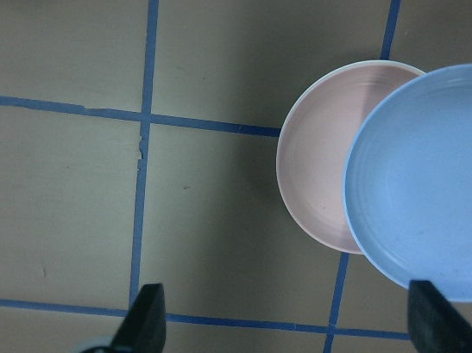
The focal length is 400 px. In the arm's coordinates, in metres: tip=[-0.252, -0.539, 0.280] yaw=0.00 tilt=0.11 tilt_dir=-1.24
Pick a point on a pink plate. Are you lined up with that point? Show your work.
Pink plate: at (322, 124)
Where the gripper would land: (254, 145)
Offset right in the picture ≈ 0.073 m
Offset up in the picture ≈ 0.025 m
Picture right, in the arm's axes = (cos(yaw), sin(yaw)) = (cos(0.00), sin(0.00)) = (1.000, 0.000)
Picture up, in the arm's axes = (-sin(yaw), cos(yaw)) = (0.000, 1.000)
Move = offset right * picture right + offset up * picture up = 0.073 * (1.000, 0.000) + 0.025 * (0.000, 1.000) = (0.073, 0.025) m
New position = tip + move = (-0.252, -0.539) + (0.073, 0.025) = (-0.179, -0.514) m
Length of the move = sqrt(0.073^2 + 0.025^2) = 0.077 m
Lined up (within 0.02 m)? 0.077 >= 0.02, so no
